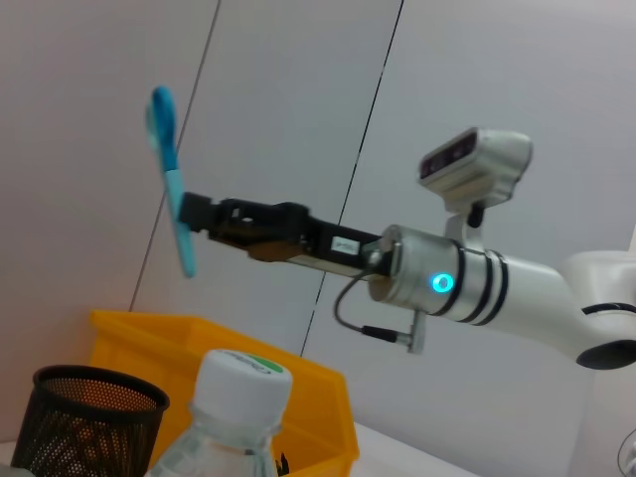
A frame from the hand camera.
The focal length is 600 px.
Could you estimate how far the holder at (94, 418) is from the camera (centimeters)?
The holder at (94, 418) sits about 34 centimeters away.
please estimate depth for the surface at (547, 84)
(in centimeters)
Around 86 centimeters.
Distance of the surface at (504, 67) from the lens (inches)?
Maybe 35 inches.
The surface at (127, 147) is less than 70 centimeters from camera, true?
yep
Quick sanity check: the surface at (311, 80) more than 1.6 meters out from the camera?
nope
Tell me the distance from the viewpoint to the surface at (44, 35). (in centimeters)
Depth: 44 centimeters.
